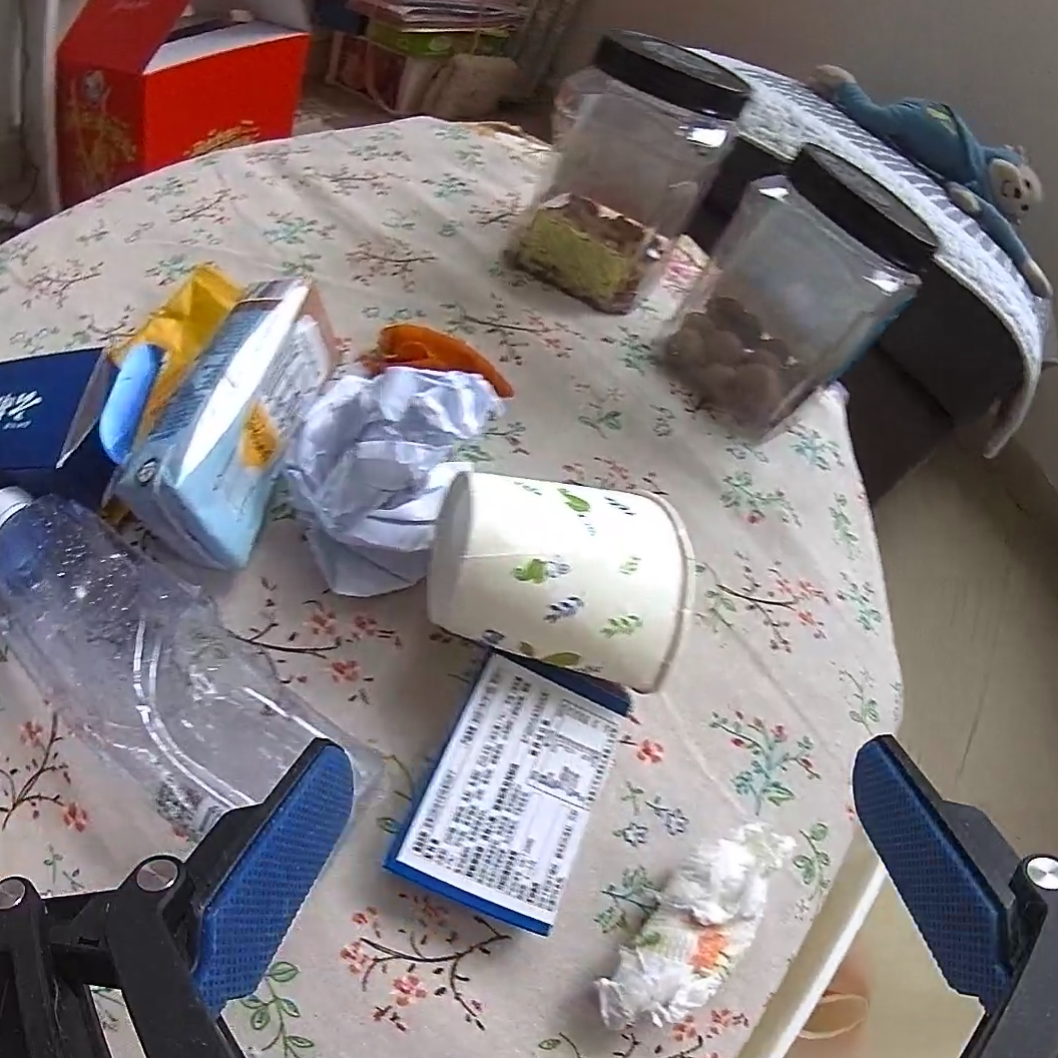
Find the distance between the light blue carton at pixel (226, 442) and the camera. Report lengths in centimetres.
Roughly 18 cm
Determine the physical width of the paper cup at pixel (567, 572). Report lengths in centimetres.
Roughly 6 cm
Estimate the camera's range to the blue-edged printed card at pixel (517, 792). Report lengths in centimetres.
Roughly 19 cm
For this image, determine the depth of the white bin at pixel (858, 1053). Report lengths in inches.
Roughly 13 in
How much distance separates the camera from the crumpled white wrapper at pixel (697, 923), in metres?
Roughly 0.18 m
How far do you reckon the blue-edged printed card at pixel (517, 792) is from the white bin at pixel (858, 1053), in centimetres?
Roughly 40 cm
